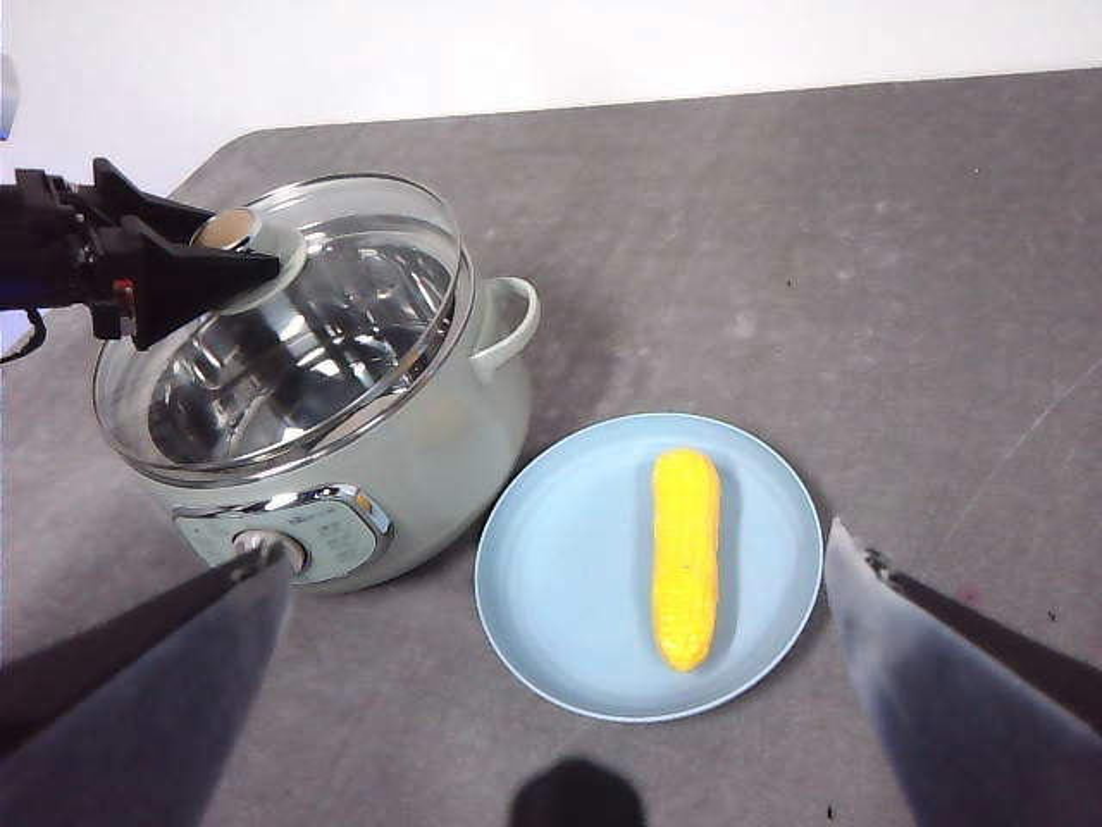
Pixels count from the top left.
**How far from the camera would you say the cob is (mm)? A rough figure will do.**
415 millimeters

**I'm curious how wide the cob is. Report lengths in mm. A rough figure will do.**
34 millimeters

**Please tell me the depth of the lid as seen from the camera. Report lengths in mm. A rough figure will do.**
559 millimeters

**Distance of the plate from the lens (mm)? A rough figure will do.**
456 millimeters

